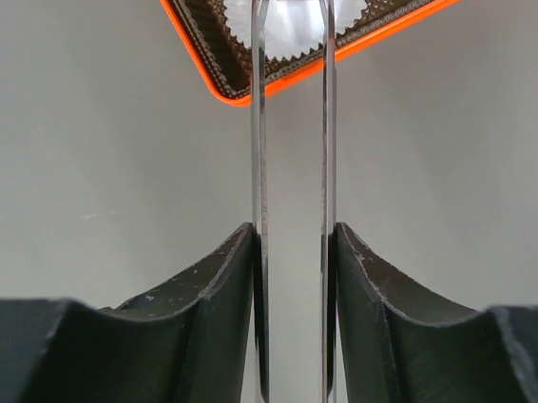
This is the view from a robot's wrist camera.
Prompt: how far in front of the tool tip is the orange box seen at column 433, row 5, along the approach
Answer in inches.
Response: Approximately 3 inches.

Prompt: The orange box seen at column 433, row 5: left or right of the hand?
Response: Right.

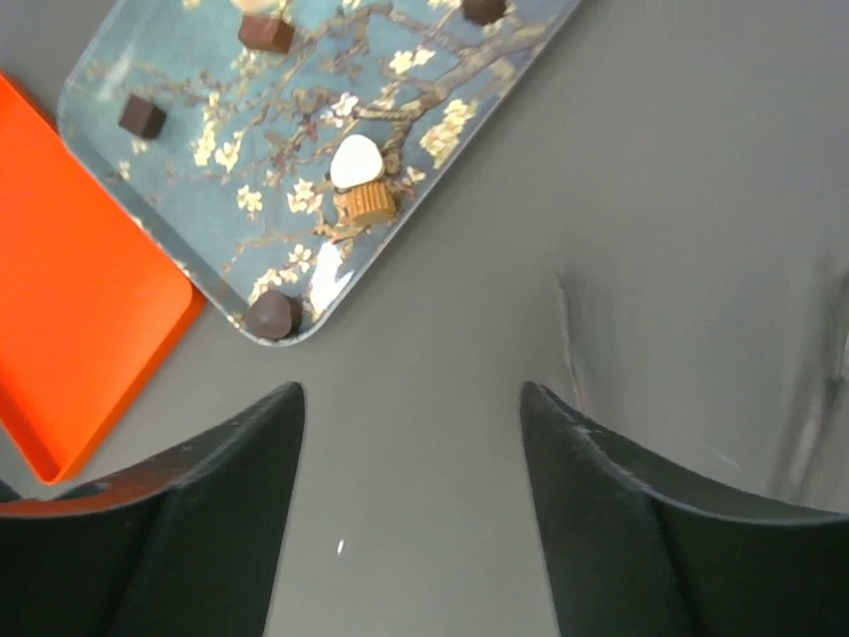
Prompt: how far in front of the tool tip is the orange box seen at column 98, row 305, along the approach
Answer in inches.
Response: Approximately 8 inches.

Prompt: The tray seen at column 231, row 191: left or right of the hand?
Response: Left.

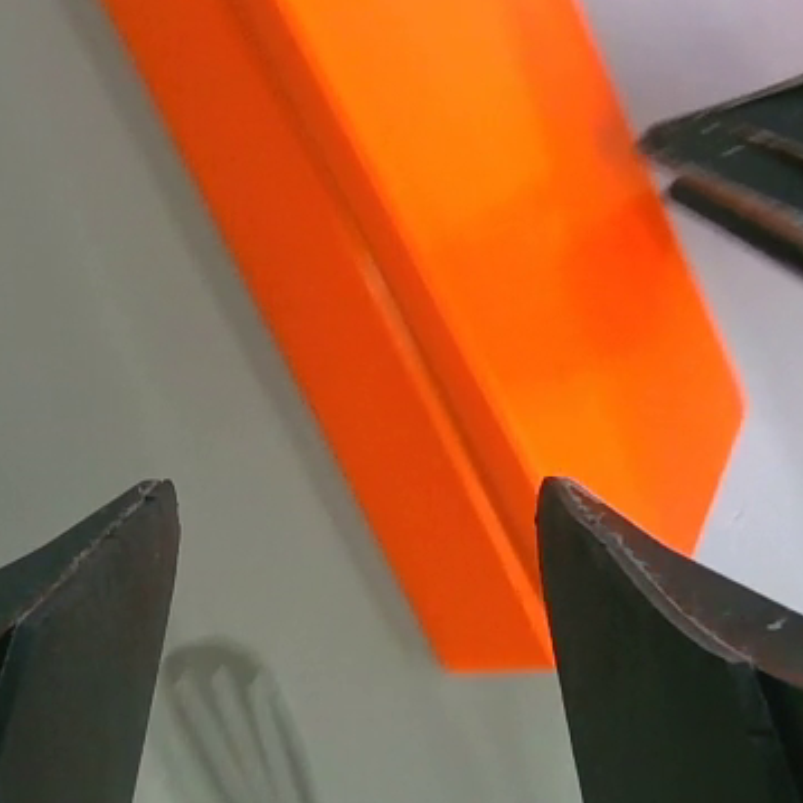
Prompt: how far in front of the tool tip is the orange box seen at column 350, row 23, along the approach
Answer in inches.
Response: Approximately 6 inches.

